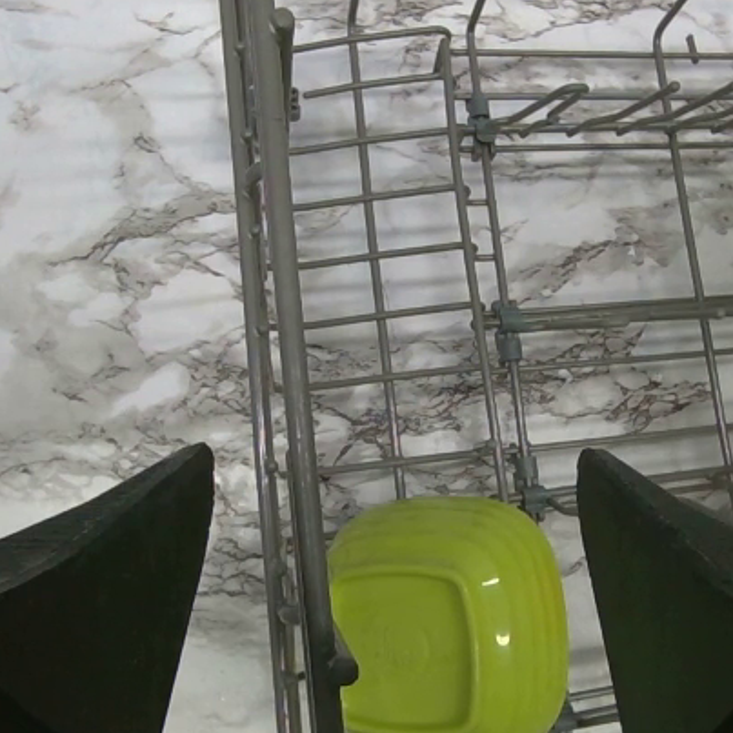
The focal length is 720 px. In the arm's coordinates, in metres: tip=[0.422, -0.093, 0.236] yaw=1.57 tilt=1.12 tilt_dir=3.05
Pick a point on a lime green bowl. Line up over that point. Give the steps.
Lime green bowl: at (446, 584)
Spot straight below the gripper: (329, 513)
Offset right in the picture ≈ 0.035 m
Offset up in the picture ≈ -0.030 m
Picture right, in the arm's axes = (cos(yaw), sin(yaw)) = (cos(1.57), sin(1.57)) = (0.001, 1.000)
Picture up, in the arm's axes = (-sin(yaw), cos(yaw)) = (-1.000, 0.001)
Move = offset right × picture right + offset up × picture up = 0.035 × (0.001, 1.000) + (-0.030) × (-1.000, 0.001) = (0.030, 0.035) m
New position = tip + move = (0.422, -0.093) + (0.030, 0.035) = (0.452, -0.058) m
Distance to move = √(0.030² + 0.035²) = 0.046 m
Already lined up (within 0.02 m)? 0.046 ≥ 0.02, so no
